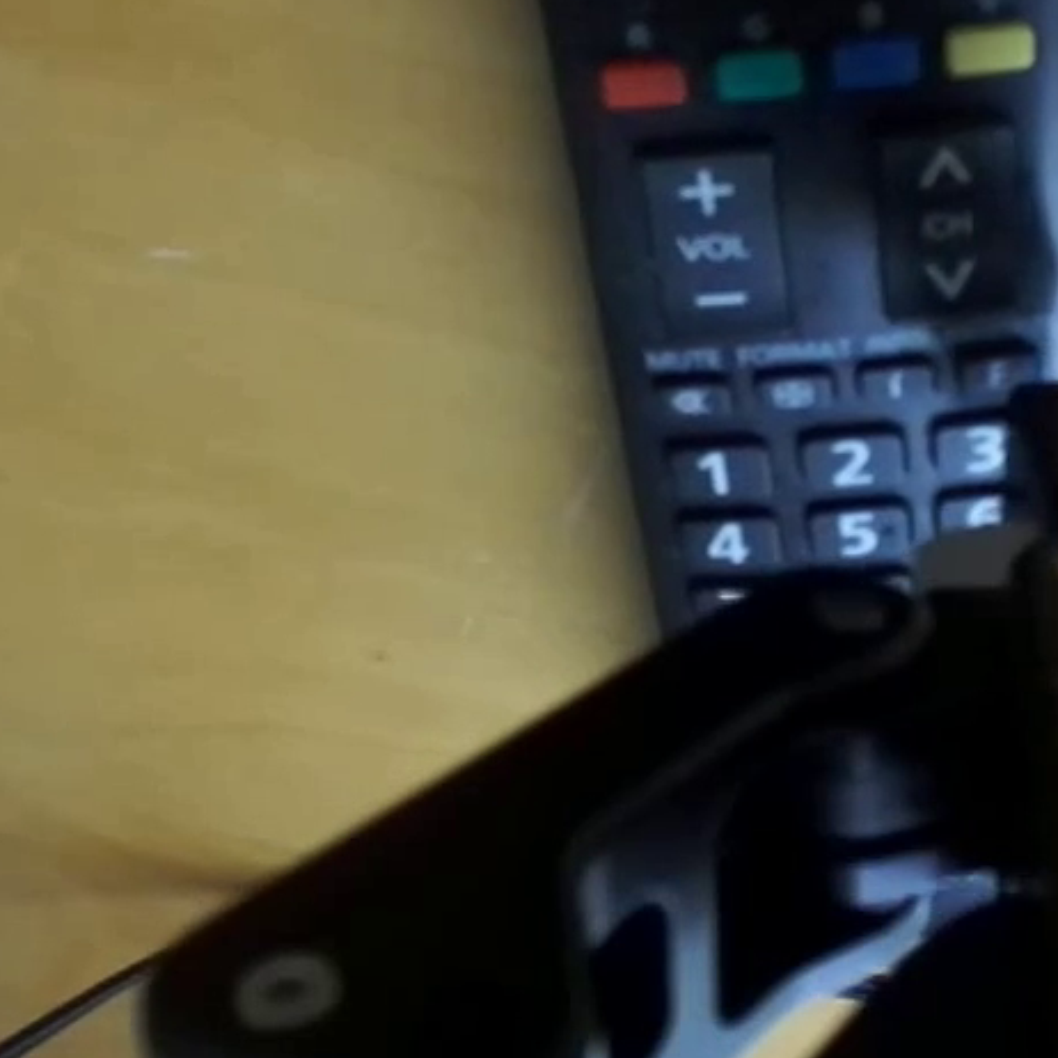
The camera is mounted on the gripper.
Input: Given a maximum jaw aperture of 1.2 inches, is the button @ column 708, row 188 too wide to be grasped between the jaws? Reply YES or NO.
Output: NO
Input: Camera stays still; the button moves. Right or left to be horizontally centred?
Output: left
